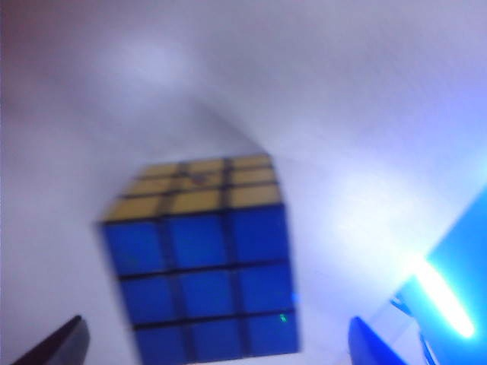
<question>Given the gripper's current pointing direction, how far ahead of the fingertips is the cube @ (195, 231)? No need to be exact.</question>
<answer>0.02 metres.</answer>
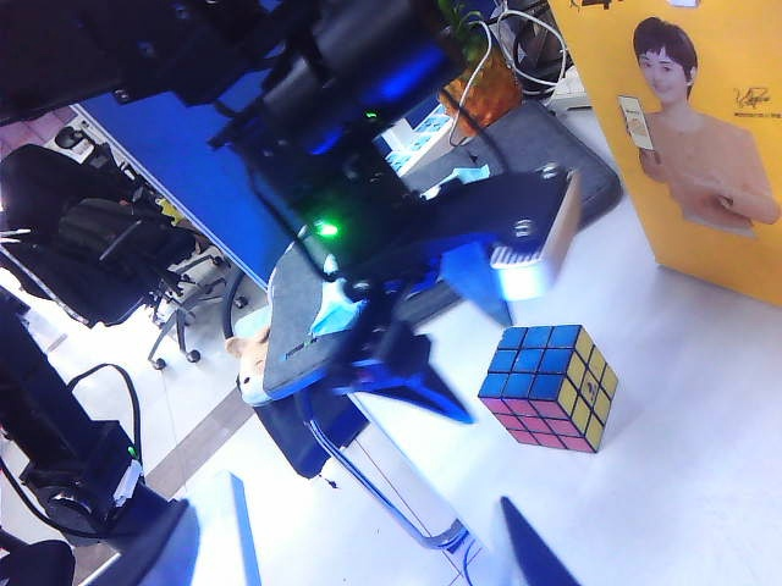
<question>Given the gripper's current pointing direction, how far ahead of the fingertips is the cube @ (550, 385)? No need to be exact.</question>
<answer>0.19 metres.</answer>
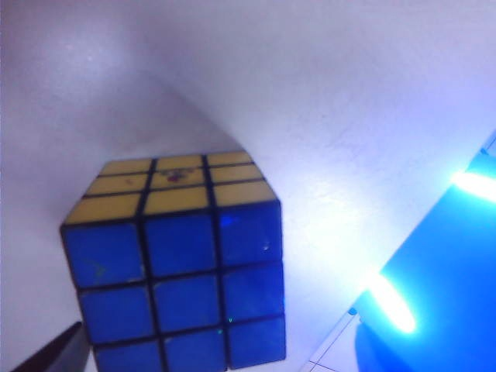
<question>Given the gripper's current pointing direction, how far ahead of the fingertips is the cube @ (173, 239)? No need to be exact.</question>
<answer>0.01 metres.</answer>
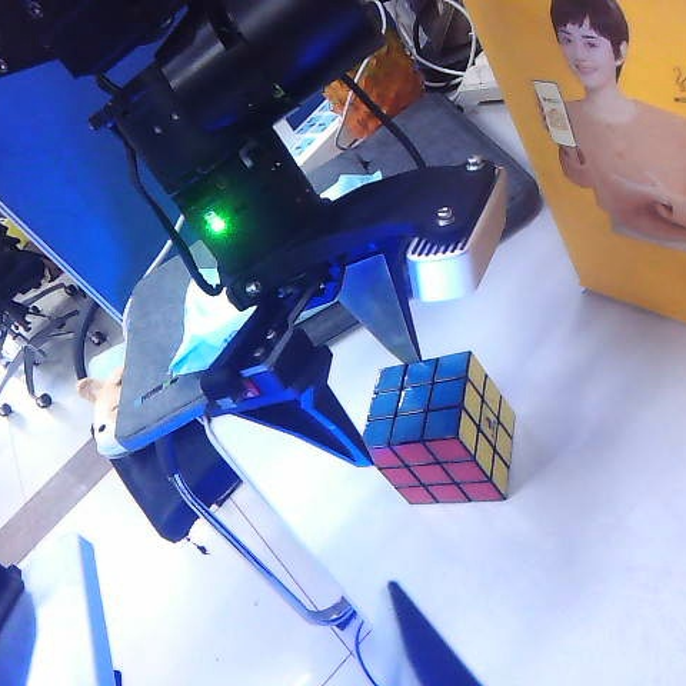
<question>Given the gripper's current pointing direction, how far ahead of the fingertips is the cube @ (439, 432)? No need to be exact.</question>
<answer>0.19 metres.</answer>
